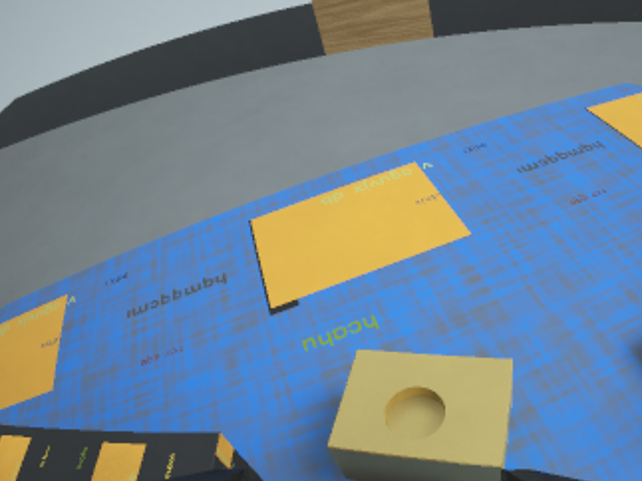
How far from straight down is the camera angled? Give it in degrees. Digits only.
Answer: 52
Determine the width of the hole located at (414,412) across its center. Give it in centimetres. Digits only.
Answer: 2.5
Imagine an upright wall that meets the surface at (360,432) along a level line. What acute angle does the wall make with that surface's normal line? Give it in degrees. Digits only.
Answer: 0
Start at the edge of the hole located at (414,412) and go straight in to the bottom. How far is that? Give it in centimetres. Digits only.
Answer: 0.7
